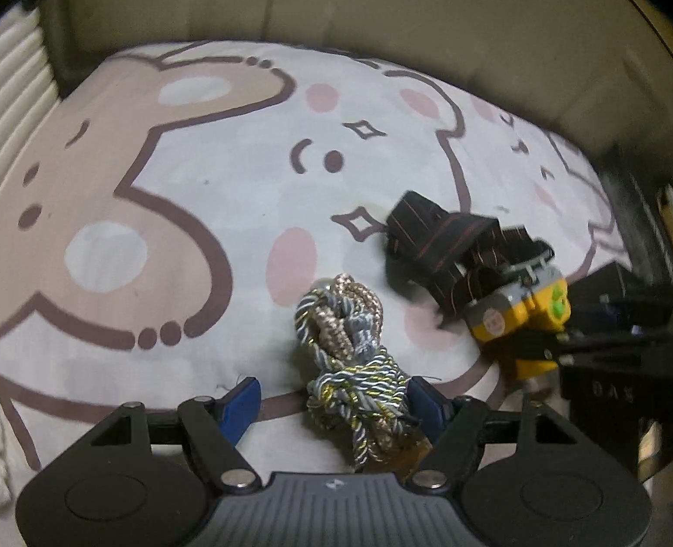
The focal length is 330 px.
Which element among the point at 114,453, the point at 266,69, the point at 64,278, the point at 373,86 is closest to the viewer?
the point at 114,453

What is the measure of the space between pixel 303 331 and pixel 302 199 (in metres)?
0.100

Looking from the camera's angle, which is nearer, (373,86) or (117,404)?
(117,404)

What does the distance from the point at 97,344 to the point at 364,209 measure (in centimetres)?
18.5

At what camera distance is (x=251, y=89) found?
24.6 centimetres

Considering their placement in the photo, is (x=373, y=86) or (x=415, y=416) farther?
(x=373, y=86)

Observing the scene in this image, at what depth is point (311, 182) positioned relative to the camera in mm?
214

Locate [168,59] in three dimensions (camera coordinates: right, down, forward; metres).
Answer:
(-0.169, -0.227, 0.247)

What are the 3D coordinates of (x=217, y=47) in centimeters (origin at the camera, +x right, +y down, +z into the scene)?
(-12.3, -24.5, 26.6)

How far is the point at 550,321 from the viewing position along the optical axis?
0.526 feet

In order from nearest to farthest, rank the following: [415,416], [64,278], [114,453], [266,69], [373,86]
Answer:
[114,453], [415,416], [64,278], [266,69], [373,86]

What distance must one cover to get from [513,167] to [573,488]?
33.9 centimetres

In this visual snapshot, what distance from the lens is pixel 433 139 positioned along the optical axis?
0.274 metres

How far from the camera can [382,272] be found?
7.76 inches

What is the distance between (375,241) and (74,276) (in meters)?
0.193

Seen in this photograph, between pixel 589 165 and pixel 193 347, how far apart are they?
23.58 inches

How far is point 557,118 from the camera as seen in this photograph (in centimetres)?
37.0

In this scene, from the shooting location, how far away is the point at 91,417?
12.2 centimetres

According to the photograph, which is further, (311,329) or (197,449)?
(311,329)

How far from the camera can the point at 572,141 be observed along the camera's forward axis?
0.401m

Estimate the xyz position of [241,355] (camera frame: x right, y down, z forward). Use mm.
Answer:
(-48, 41, 157)

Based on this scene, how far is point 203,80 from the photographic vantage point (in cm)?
24.0

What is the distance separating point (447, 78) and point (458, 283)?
1.057 ft
